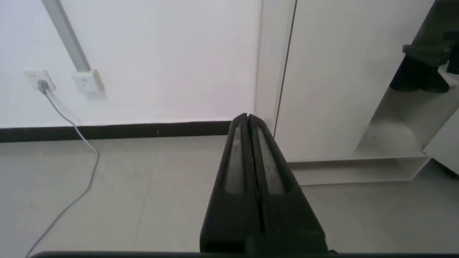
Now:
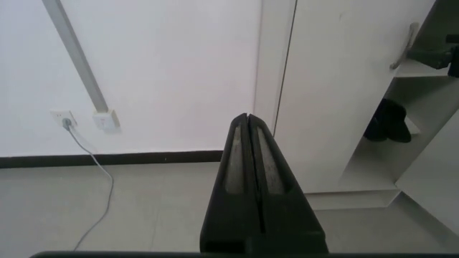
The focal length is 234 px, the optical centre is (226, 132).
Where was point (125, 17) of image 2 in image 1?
out of view
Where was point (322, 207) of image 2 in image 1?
[335, 180]
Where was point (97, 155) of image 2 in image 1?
[81, 127]
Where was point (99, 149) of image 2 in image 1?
[82, 119]
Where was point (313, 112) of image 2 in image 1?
[334, 40]
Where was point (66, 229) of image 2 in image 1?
[41, 207]
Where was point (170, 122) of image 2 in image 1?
[162, 85]
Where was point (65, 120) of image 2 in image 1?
[41, 82]
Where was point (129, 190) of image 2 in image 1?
[116, 165]
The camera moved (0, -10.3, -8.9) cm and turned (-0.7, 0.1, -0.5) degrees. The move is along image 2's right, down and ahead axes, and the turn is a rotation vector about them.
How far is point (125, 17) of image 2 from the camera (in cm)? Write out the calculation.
In image 1: out of view, so can't triangulate
Depth: about 50.5 cm
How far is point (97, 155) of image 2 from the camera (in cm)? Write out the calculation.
In image 1: (81, 127)
Lens distortion: small
With the camera's turn undone = (81, 127) rotated by (0.7, -0.1, 0.5) degrees = (80, 123)
Disparity in y = 123 - 155 = -32 px
Pixels from centre = 123 - 132 = -9 px
Depth = (focal length * move down - pixels from centre * move ahead) / disparity = (234 * (-10.3) - (-9) * (-8.9)) / (-32) = (-2410.2 - 80.1) / (-32) = -2490.3 / (-32) = 77.8 cm
